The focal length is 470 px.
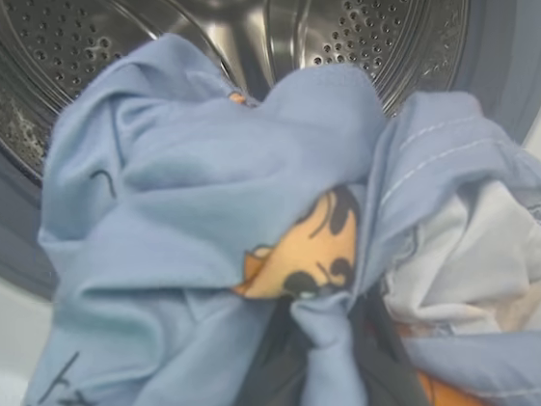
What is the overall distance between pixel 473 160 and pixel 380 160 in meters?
0.020

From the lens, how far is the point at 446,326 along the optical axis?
3.79 inches

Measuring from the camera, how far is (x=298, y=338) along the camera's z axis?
86 millimetres

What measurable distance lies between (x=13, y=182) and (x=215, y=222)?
0.225 meters

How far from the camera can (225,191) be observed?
0.291 feet

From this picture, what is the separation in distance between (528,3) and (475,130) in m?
0.151

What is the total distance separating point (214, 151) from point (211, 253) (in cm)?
1.9

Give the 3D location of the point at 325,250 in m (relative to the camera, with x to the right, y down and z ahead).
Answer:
(0.010, 0.009, 0.088)

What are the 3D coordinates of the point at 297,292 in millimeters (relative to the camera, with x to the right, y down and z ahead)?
(5, 17, 87)

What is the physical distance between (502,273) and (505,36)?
172mm

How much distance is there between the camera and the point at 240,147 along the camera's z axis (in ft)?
0.305

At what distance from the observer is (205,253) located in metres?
0.090

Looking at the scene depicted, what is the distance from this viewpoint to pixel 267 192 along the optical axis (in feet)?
0.290

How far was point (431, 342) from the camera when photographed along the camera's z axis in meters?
0.091

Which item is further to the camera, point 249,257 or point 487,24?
point 487,24

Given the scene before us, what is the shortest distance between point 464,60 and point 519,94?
4.4cm

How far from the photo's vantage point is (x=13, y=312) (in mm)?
272

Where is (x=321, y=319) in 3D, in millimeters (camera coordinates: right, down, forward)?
(9, 21, 85)

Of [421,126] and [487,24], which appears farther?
[487,24]

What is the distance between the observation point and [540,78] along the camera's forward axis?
0.230 metres
